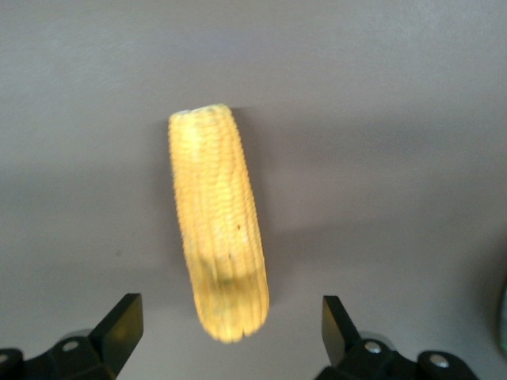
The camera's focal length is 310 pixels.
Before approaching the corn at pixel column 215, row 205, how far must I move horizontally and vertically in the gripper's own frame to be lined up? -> Left: 12mm, up: 50mm.
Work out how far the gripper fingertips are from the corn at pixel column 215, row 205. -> 54mm.
